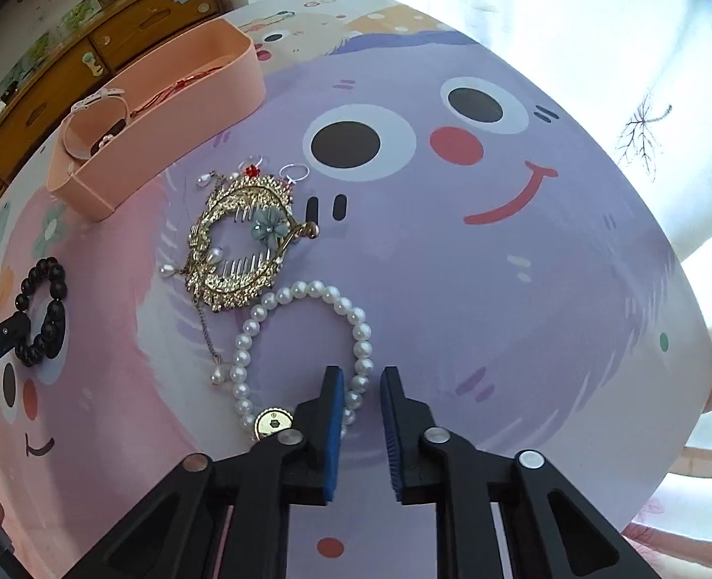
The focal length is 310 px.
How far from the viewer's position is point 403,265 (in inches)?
5.74

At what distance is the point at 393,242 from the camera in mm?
149

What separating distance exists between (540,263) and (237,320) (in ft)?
0.519

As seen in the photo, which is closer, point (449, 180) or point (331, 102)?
point (449, 180)

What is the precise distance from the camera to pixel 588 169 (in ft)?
0.538

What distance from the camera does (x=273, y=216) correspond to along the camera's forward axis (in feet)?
0.471

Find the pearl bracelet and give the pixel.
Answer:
[296,292]

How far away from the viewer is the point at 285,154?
170mm

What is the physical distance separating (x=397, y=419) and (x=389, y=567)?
0.323 ft

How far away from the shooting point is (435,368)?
131mm

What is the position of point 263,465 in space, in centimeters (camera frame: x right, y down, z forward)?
(-2.2, 4.1, 6.2)

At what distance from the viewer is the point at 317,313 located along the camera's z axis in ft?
0.461

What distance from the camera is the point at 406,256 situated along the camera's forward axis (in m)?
0.147

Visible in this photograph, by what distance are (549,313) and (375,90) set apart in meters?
0.182

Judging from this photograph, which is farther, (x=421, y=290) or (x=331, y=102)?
(x=331, y=102)

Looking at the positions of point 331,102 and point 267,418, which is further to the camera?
point 331,102

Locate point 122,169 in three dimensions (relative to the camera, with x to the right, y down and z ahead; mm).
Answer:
(-154, -81, 149)
